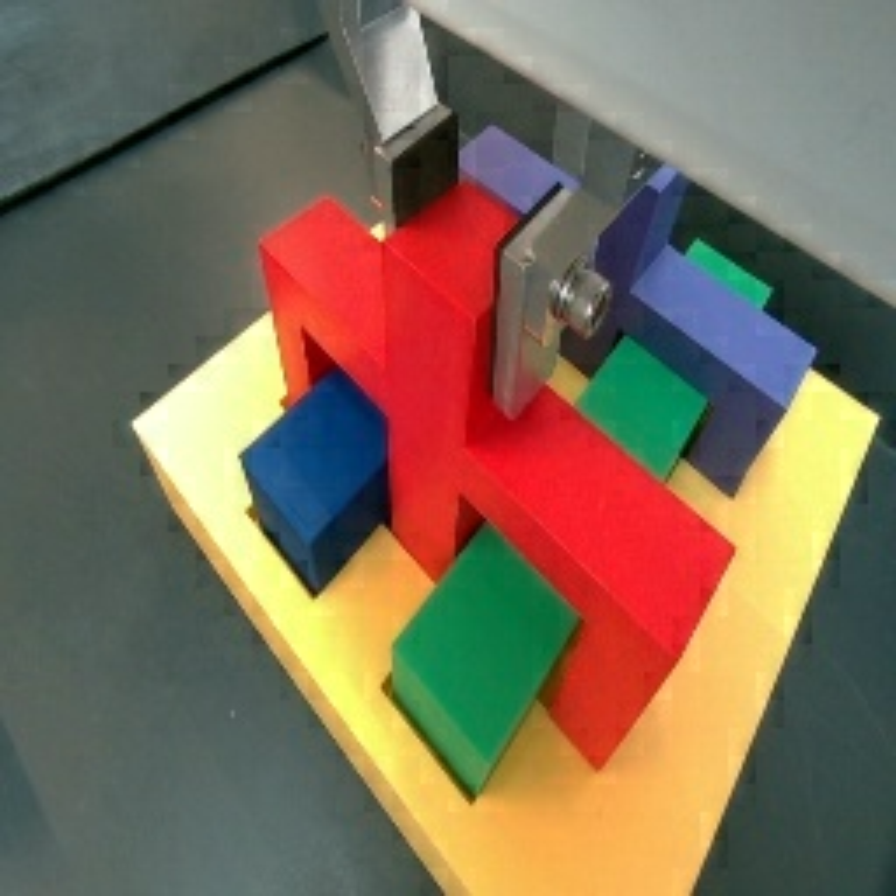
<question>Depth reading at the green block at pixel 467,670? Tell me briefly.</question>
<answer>Roughly 0.154 metres from the viewpoint.</answer>
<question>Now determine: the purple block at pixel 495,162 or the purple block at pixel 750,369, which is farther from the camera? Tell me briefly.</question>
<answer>The farther one is the purple block at pixel 495,162.</answer>
